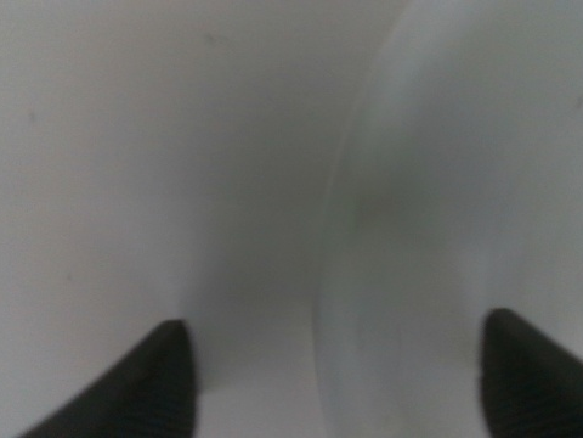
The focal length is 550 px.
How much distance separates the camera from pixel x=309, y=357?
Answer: 11.9 cm
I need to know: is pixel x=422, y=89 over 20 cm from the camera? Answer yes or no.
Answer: no
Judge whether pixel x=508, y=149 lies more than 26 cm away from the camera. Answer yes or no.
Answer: no
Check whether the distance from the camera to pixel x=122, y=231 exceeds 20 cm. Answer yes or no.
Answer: no
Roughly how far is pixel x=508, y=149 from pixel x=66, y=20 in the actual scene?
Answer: 9.6 cm
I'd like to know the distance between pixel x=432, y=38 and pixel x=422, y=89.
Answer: 1.1 cm
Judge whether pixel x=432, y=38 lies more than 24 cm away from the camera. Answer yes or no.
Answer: no
